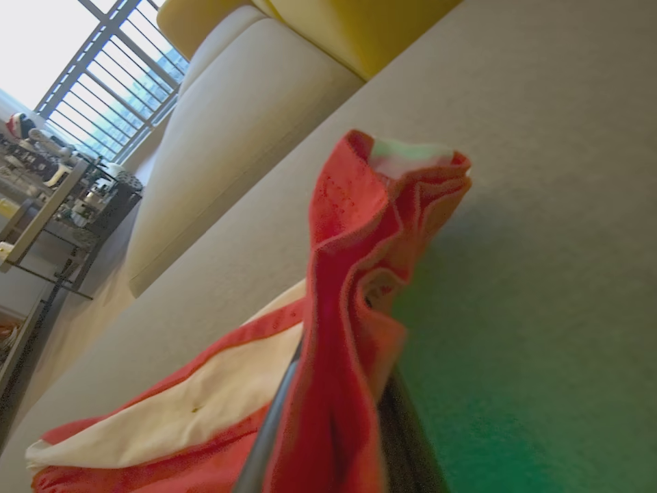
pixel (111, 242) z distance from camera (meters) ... 2.17
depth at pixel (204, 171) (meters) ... 0.55
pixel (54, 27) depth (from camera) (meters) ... 2.46
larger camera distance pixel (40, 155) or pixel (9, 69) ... pixel (9, 69)
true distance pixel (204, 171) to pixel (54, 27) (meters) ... 3.04
